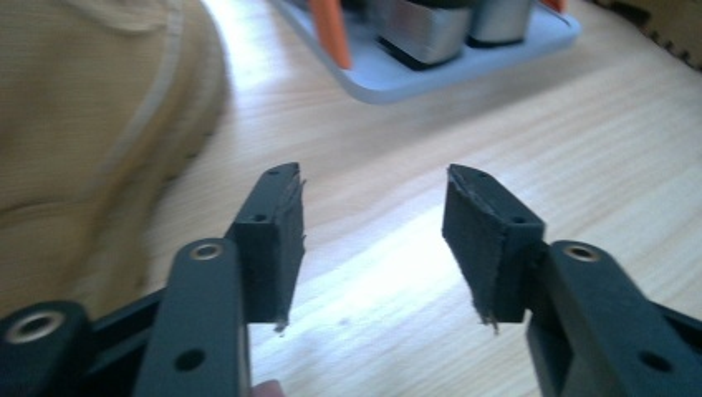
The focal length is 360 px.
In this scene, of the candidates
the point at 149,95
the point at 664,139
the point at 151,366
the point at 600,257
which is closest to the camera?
the point at 151,366

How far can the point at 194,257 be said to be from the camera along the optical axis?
0.074 meters

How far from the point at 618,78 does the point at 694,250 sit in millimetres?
166

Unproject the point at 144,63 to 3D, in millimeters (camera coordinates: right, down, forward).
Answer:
(-91, -60, 159)

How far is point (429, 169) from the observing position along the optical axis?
216 mm

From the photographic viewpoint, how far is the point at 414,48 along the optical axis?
0.820 ft

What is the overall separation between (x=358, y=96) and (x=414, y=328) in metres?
0.156

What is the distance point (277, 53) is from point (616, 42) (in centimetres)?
31.6

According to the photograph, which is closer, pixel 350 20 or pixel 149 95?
pixel 149 95

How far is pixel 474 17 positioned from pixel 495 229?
0.248 m

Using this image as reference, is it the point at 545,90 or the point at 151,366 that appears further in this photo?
the point at 545,90

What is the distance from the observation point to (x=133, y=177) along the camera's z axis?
16.2 cm

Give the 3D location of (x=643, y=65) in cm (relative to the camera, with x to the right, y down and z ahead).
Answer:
(26.1, -11.7, 31.5)

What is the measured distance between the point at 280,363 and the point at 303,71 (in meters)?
0.198

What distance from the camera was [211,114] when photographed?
205mm

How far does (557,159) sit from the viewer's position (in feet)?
0.764

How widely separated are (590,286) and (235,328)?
0.200ft

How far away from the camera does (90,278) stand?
5.72 inches

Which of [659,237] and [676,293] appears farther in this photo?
[659,237]

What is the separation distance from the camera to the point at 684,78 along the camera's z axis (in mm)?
308

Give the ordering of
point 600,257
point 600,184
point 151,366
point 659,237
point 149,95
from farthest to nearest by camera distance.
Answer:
1. point 600,184
2. point 659,237
3. point 149,95
4. point 600,257
5. point 151,366

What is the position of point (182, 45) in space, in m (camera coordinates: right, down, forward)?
(-0.082, -0.075, 0.176)

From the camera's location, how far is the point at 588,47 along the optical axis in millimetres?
326
